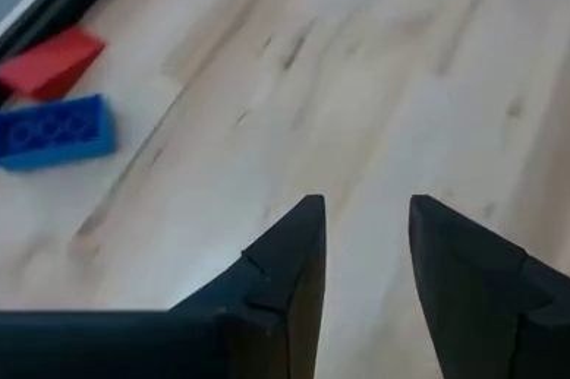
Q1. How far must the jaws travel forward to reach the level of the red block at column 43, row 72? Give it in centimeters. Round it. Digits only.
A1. 20

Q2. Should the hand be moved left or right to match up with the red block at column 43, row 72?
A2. left

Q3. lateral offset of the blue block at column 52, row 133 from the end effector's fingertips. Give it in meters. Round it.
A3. 0.17 to the left

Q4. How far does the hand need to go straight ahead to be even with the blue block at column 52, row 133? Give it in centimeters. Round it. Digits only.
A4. 17

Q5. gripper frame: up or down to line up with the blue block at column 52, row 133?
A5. down

